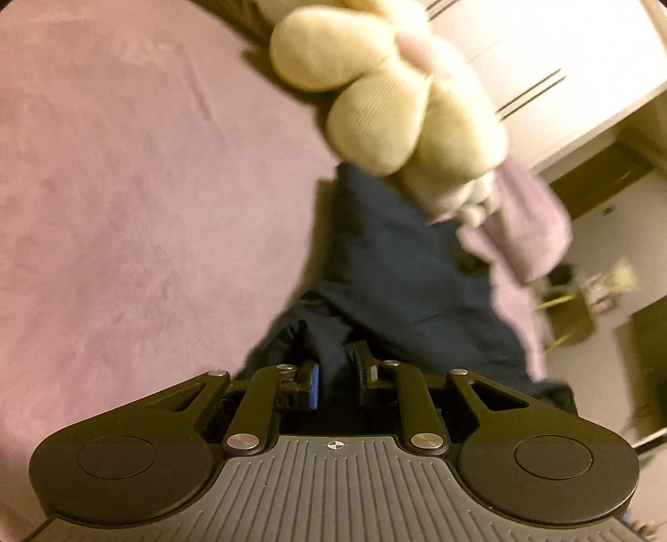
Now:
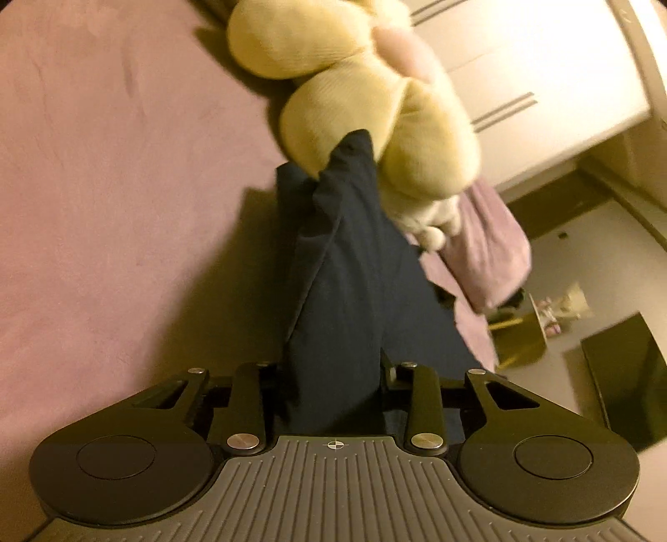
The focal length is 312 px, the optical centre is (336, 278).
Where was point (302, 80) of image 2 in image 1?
[341, 89]
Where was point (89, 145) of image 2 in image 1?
[188, 160]
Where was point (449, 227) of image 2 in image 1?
[488, 204]
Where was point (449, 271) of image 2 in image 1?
[494, 244]
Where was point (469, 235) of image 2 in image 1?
[507, 211]
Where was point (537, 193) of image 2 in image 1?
[581, 168]
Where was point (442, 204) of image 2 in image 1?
[478, 183]
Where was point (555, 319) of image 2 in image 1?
[606, 294]
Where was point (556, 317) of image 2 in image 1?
[606, 292]
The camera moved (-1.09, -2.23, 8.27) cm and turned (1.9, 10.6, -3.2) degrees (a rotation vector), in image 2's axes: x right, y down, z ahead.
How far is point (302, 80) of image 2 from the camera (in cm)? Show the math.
Same point in image 1: (341, 89)
Lens distortion: too large to triangulate
Depth by eye ~ 36.4 cm
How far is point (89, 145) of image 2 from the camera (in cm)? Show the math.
Same point in image 1: (188, 160)
Lens distortion: too large to triangulate
Depth by eye ~ 14.3 cm
